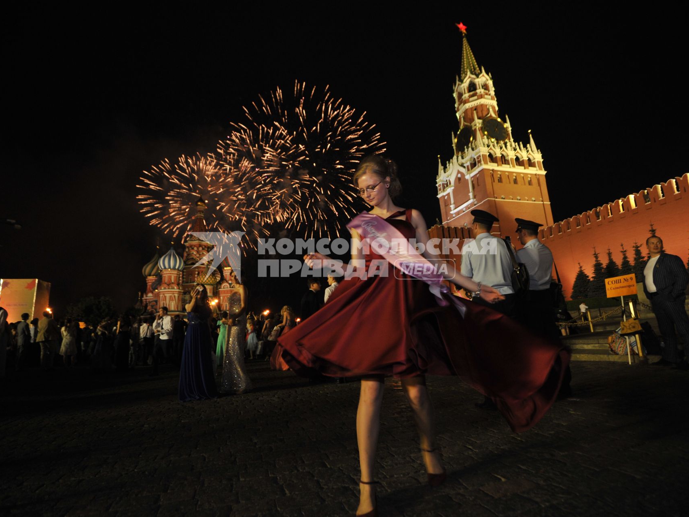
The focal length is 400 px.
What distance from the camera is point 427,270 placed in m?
2.03

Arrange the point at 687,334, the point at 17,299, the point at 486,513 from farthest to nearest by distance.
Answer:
the point at 17,299
the point at 687,334
the point at 486,513

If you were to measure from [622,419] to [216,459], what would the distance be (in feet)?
9.95

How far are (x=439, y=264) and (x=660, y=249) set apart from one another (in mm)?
5234

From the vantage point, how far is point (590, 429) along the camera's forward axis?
2.90 m

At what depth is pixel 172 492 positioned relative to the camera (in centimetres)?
220

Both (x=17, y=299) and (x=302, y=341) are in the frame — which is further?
(x=17, y=299)

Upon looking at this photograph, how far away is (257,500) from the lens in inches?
80.1

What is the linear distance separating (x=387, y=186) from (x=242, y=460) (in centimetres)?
207

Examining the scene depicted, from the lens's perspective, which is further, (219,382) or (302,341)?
(219,382)

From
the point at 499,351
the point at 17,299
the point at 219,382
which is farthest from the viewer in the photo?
the point at 17,299

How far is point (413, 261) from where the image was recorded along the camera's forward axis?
2012mm

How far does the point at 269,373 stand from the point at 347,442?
6709 mm

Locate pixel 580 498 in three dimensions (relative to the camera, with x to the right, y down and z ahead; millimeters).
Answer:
(1073, 1090, 1829)

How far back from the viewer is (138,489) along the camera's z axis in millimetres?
2286

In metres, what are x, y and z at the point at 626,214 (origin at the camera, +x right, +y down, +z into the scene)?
(21.94, -3.40, 31.42)

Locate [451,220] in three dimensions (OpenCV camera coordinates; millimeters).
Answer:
(15099, -5424, 56804)

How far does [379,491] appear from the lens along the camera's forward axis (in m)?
2.08

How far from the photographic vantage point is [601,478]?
6.68 ft

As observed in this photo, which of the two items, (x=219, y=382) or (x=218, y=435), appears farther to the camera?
(x=219, y=382)

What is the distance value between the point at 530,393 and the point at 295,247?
22.1 m

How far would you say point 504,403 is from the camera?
2035mm

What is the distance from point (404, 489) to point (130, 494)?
1.52 m
